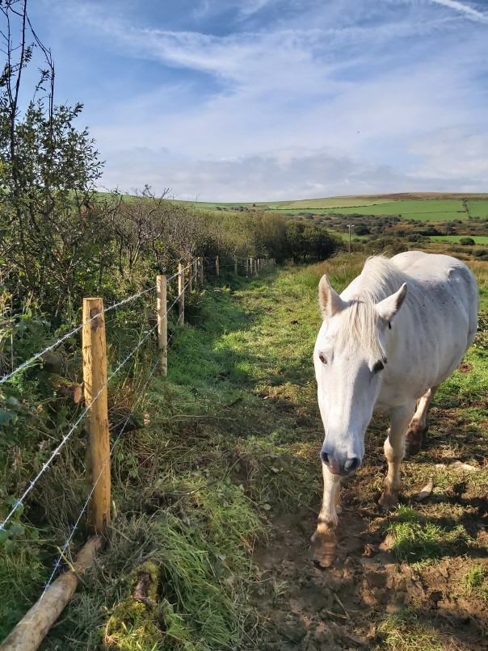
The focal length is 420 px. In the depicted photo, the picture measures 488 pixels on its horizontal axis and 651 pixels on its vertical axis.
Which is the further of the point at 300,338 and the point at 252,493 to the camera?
the point at 300,338

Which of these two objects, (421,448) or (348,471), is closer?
(348,471)

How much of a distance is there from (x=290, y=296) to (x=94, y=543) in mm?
14638

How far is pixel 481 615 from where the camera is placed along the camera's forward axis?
8.16 feet

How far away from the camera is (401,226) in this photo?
55.0 metres

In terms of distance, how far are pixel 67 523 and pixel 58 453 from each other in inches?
16.2

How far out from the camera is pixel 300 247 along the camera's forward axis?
129ft

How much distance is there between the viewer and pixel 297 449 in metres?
4.38

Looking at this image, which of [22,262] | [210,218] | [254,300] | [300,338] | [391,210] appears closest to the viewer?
[22,262]

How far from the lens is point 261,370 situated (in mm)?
6961

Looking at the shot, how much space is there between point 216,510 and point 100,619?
1.02 m

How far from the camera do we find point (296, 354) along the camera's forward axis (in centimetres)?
793

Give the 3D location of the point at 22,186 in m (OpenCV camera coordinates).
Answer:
(-1.97, -1.23, 3.77)

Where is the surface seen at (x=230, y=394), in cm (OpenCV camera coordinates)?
(-18, 94, 575)

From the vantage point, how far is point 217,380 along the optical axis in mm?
6422

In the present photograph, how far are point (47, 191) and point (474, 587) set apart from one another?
15.0 ft

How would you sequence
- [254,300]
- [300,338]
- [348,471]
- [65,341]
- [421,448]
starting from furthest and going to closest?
1. [254,300]
2. [300,338]
3. [421,448]
4. [65,341]
5. [348,471]

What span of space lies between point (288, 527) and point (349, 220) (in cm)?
6895

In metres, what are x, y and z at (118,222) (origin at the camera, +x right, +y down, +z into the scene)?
(-2.46, -2.01, 8.28)

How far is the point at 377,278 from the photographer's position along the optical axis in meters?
3.32

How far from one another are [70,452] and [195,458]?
1.12 meters

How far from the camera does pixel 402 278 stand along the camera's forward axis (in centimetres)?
373

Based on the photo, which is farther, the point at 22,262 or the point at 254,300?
the point at 254,300
